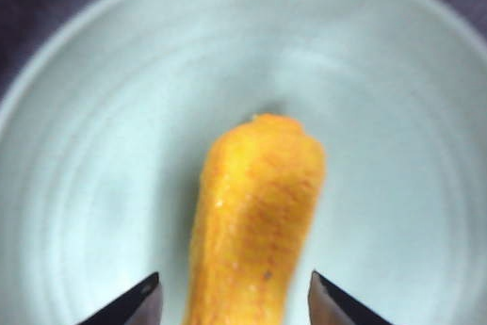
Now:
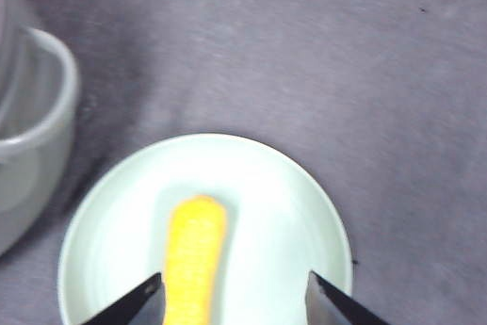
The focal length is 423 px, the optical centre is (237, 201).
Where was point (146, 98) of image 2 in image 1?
out of view
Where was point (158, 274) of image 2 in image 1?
on the gripper
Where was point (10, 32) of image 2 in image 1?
out of view
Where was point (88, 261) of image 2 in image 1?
[27, 227]
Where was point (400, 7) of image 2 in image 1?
out of view
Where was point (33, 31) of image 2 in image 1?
out of view
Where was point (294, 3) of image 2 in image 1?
out of view
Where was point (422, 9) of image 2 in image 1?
out of view
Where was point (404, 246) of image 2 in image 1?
out of view
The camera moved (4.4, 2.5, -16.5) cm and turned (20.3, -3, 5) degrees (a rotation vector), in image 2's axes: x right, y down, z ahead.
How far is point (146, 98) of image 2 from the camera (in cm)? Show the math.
In image 1: out of view, so can't triangulate
Estimated depth ≈ 36.1 cm
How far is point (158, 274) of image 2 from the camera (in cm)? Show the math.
In image 1: it moves with the camera, so can't triangulate
Estimated depth ≈ 13.6 cm
